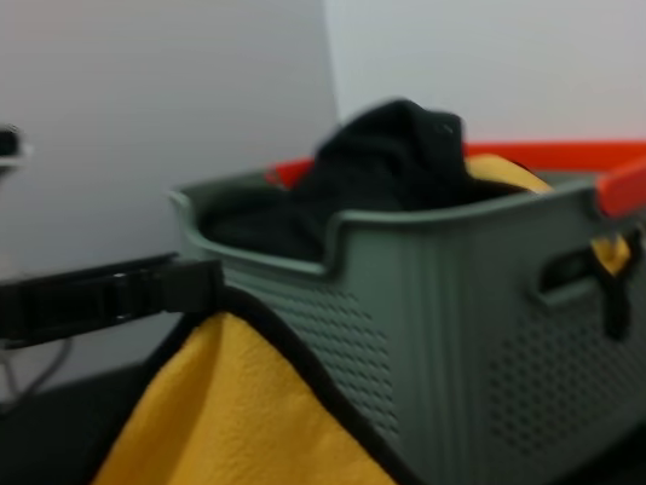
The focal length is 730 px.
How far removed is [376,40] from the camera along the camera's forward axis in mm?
756

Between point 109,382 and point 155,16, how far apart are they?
0.36 m

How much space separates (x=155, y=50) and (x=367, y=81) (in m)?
0.22

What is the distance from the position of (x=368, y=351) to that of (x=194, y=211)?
0.22 m

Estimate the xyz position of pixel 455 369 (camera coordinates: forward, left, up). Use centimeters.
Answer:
(39.1, -7.0, -6.8)

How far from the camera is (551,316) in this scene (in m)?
0.41

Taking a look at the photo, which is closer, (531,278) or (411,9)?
(531,278)

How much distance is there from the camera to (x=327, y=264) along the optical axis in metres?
0.42

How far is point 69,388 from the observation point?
2.301 ft

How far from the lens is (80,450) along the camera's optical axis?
0.57 metres

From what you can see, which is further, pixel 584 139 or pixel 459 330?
pixel 584 139

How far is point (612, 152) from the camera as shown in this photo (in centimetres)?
53.8

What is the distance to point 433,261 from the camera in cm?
37.8

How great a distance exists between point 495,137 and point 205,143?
0.30m

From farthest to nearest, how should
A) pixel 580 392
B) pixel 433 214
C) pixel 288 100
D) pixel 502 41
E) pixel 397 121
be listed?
1. pixel 288 100
2. pixel 502 41
3. pixel 397 121
4. pixel 580 392
5. pixel 433 214

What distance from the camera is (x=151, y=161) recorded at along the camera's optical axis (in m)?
0.74

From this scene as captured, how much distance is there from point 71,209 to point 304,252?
1.146 feet

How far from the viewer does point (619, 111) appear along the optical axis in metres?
0.54

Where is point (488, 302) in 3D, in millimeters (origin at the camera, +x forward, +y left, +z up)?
(387, -87, -32)

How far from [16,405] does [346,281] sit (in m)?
0.40

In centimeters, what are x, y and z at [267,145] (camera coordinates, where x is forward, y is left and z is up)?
(80.0, 6.0, 10.6)

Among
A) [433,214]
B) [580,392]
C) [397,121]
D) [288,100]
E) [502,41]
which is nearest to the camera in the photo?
[433,214]
